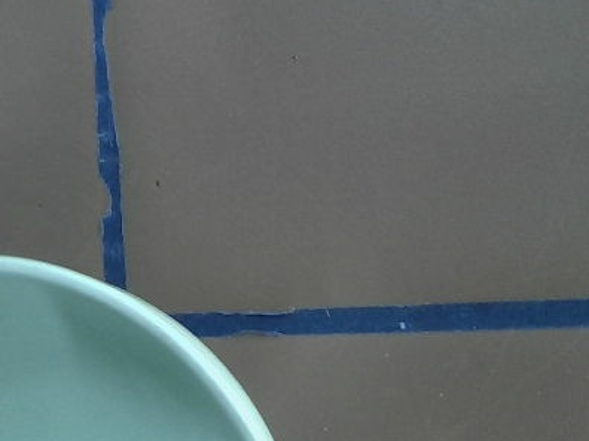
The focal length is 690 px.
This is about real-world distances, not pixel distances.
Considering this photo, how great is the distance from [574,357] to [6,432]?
0.606ft

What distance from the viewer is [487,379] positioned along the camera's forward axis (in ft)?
0.825

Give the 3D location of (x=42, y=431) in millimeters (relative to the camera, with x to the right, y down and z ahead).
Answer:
(-69, 58, 187)

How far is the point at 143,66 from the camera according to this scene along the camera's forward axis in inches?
10.91

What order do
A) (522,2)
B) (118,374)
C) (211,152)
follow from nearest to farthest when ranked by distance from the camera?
1. (118,374)
2. (522,2)
3. (211,152)

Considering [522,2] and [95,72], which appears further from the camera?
[95,72]

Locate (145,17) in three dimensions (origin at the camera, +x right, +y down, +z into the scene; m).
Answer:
(-0.062, -0.084, 0.277)

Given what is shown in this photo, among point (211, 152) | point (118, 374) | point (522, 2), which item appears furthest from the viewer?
point (211, 152)

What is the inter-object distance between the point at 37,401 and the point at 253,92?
14.0 centimetres

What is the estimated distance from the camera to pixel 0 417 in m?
0.188

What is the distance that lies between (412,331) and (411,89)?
8.9 cm

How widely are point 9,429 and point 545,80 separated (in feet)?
0.679

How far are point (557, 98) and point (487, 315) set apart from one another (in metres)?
0.080

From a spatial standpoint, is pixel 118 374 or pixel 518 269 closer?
pixel 118 374

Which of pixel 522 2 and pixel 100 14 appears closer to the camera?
pixel 522 2

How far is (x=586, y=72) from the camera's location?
24.5 centimetres

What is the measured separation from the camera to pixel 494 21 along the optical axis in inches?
9.86

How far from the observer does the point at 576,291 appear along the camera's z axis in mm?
246

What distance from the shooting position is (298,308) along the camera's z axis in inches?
10.42

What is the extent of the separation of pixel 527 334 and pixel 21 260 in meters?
0.171

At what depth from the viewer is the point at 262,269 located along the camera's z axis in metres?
0.267

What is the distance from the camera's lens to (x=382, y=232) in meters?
0.258

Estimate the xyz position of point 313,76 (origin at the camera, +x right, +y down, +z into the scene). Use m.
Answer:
(0.007, -0.056, 0.263)
